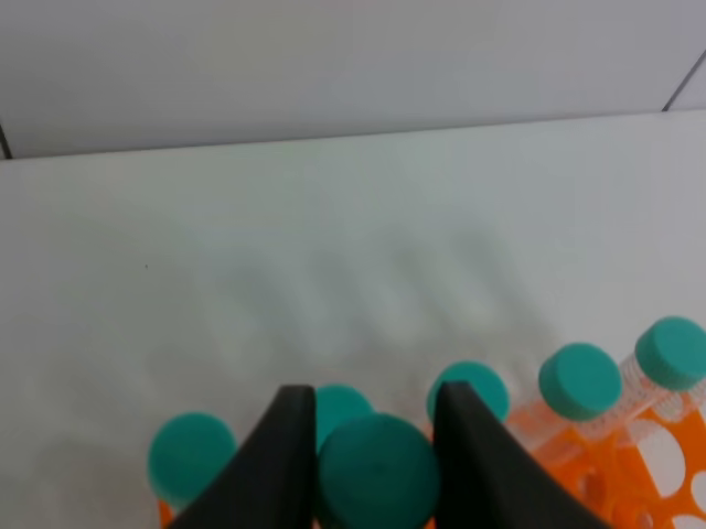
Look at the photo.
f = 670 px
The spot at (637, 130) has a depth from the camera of 41 centimeters.
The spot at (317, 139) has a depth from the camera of 36 centimeters.
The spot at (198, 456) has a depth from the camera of 15 centimeters.
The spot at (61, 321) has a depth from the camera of 27 centimeters.
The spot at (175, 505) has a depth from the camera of 15 centimeters.
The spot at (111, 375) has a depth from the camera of 27 centimeters.
